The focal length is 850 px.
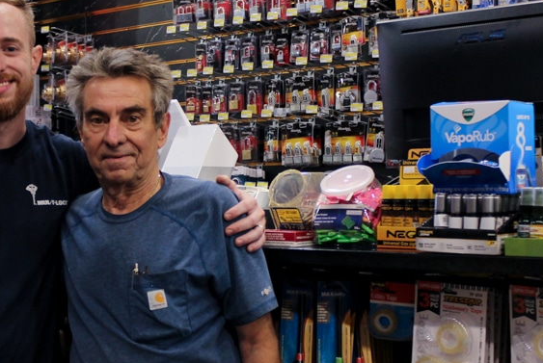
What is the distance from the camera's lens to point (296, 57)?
4484 millimetres

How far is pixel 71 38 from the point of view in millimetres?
5190

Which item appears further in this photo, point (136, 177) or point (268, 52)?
point (268, 52)

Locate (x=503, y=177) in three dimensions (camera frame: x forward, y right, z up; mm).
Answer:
(1762, 461, 6)

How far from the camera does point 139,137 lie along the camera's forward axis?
1.80 metres

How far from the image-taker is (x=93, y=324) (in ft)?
5.91

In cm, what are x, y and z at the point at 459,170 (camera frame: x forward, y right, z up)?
(179, 38, 2)

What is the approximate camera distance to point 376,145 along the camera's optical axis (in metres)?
4.31

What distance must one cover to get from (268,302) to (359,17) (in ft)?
9.04

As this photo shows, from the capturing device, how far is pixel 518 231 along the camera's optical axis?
1.75 meters

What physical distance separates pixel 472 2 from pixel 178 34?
173 cm

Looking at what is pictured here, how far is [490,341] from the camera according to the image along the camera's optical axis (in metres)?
1.88

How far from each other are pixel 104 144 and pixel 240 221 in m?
0.33

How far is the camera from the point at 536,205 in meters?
1.74

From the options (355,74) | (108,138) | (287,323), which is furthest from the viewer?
(355,74)

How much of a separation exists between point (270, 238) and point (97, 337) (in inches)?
20.5

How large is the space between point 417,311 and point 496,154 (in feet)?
1.32

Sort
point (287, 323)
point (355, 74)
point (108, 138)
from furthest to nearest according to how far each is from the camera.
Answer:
point (355, 74) → point (287, 323) → point (108, 138)

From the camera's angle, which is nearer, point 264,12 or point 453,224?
point 453,224

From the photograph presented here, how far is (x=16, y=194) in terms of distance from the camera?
6.49 feet

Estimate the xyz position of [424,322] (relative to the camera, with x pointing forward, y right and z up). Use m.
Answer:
(1.94, 0.34, -0.32)

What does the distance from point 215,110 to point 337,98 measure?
72cm

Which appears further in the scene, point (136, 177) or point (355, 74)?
point (355, 74)
